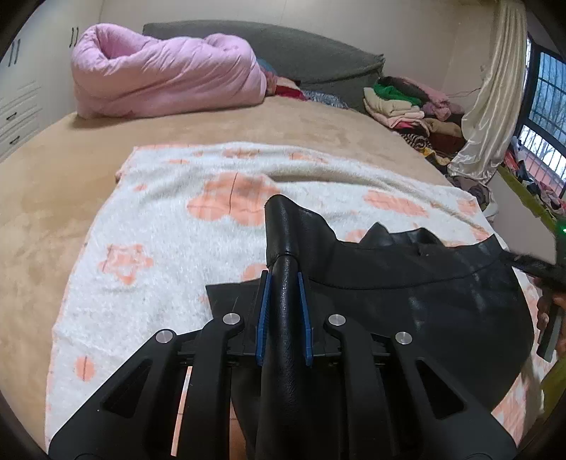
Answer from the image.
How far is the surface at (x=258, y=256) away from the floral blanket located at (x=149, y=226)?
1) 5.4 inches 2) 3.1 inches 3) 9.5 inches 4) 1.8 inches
1
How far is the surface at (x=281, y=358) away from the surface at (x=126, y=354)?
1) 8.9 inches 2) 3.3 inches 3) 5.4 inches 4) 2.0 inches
3
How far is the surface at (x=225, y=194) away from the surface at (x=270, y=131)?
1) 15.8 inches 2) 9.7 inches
1
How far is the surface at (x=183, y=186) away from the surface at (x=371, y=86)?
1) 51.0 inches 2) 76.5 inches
2
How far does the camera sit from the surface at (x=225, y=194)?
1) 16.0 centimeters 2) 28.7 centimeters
2
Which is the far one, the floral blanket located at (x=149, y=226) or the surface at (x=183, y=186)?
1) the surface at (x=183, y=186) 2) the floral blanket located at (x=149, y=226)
1
